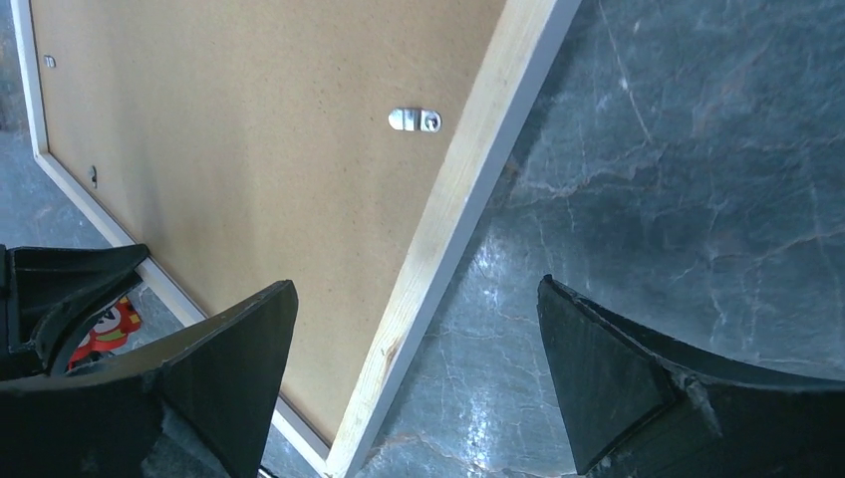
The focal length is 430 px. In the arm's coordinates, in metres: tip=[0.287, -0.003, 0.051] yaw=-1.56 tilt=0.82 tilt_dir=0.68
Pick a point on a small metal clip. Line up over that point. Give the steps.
Small metal clip: at (409, 119)
Spot straight below the gripper: (473, 255)
Offset right in the image ≈ -0.023 m
Offset up in the image ≈ 0.057 m
Image right, in the arm's axes = (cos(yaw), sin(yaw)) = (cos(-1.56), sin(-1.56)) = (0.011, -1.000)
Image up, in the arm's axes = (-sin(yaw), cos(yaw)) = (1.000, 0.011)
Move = offset right × image right + offset up × image up = -0.023 × (0.011, -1.000) + 0.057 × (1.000, 0.011) = (0.057, 0.024) m
Target = tip + move = (0.287, -0.003) + (0.057, 0.024) = (0.344, 0.021) m
Length of the move = √(0.057² + 0.024²) = 0.062 m
Already lined up (within 0.02 m)? 0.062 ≥ 0.02, so no
